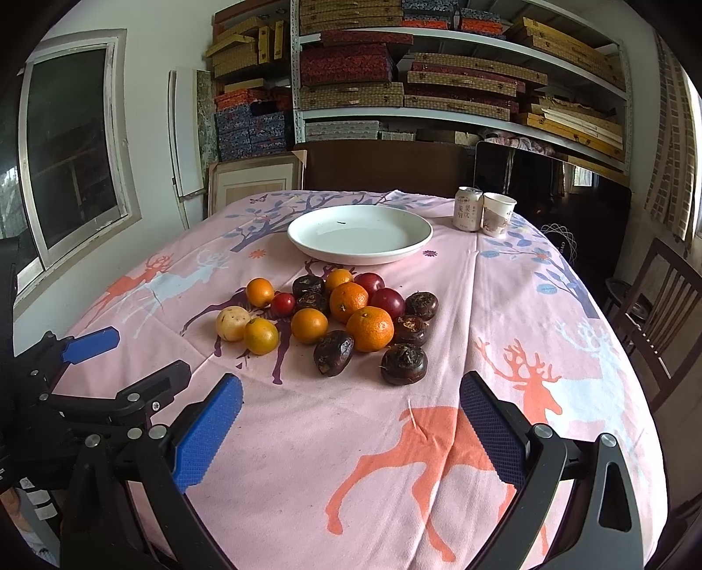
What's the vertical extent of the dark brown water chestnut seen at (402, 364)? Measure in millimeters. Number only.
26
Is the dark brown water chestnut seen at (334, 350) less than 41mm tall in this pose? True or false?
true
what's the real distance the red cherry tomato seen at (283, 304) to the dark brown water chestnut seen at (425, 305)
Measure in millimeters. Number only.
163
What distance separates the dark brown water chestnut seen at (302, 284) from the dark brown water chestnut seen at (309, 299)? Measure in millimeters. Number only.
35
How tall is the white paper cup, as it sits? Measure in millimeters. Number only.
85
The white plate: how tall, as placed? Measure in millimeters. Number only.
35
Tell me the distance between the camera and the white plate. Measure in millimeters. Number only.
503
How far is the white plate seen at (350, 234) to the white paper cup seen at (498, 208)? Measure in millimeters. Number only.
305
